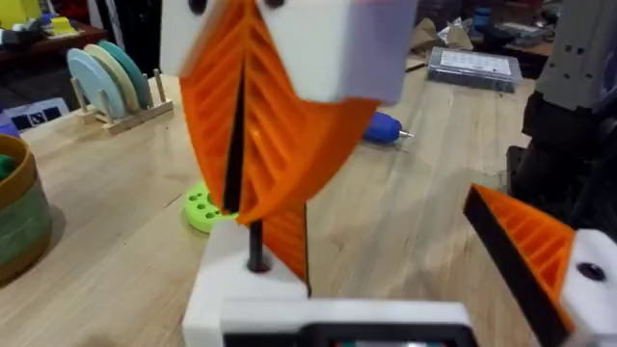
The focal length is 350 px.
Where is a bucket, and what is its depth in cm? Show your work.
Position in the image: (19, 208)
Opposite edges: (26, 144), (26, 269)
Size in pixels = 269 - 144 = 125 px
Real size ~ 12.0 cm
Distance from the camera = focal length * real size / size in pixels = 350 * 12.0 / 125 = 33.6 cm
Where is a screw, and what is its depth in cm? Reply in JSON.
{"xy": [256, 253], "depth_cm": 11.2}
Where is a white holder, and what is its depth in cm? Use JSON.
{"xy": [236, 288], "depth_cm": 10.3}
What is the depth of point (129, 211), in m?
0.410
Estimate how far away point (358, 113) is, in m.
0.113
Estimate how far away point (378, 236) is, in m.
0.395
